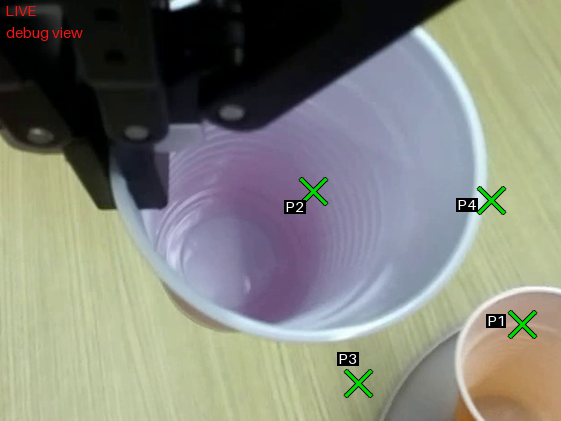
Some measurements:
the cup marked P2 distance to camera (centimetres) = 23.3
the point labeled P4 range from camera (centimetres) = 53.8
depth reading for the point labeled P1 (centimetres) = 36.9
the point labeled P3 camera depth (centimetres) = 46.4
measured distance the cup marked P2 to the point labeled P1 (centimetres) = 19.2
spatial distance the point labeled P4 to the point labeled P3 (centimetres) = 18.2
